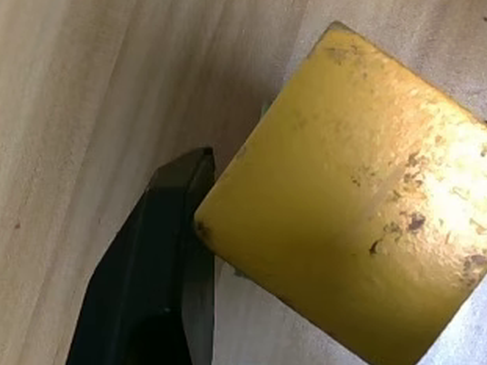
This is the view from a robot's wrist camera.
- the yellow block width estimate: 0.040 m
- the yellow block depth from viewpoint: 0.092 m
